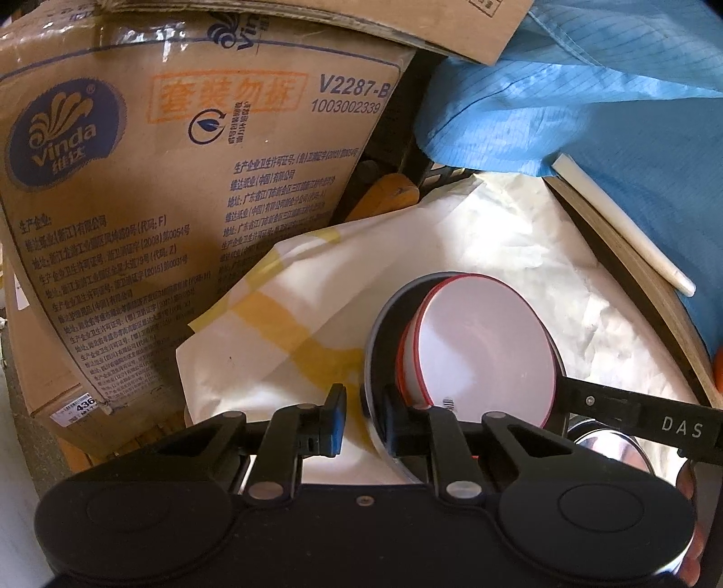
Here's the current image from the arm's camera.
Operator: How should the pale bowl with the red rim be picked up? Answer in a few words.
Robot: Gently, by its rim
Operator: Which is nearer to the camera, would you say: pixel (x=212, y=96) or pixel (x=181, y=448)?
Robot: Between pixel (x=212, y=96) and pixel (x=181, y=448), the one that comes first in depth is pixel (x=181, y=448).
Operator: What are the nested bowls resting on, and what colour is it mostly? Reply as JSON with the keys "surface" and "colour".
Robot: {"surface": "crumpled sheet", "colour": "white"}
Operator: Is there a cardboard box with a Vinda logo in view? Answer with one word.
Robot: Yes
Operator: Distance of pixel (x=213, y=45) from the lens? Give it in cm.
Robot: Seen from the camera, pixel (x=213, y=45) lies at a depth of 7.8 cm.
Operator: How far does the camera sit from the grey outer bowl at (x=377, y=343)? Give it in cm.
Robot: The z-distance from the camera to the grey outer bowl at (x=377, y=343) is 14.3 cm.
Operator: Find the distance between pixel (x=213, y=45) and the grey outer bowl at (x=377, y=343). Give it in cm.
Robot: From pixel (x=213, y=45) to the grey outer bowl at (x=377, y=343) it is 13.5 cm.
